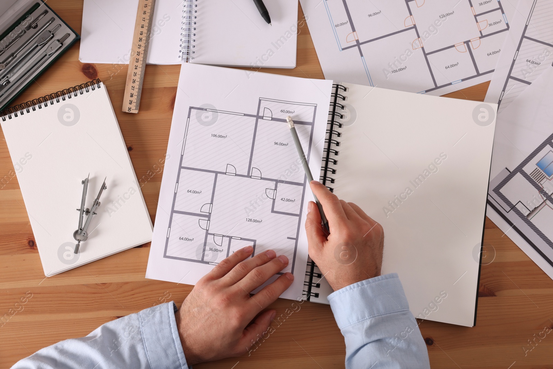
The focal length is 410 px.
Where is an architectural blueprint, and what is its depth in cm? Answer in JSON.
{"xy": [237, 171], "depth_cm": 57.4}
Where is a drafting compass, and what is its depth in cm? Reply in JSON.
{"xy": [87, 211], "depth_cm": 56.3}
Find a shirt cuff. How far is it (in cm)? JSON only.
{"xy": [367, 300], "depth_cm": 51.2}
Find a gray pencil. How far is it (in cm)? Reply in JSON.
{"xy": [306, 167], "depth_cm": 55.8}
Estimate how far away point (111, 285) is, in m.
0.566
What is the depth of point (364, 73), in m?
0.606
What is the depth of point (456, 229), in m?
0.569
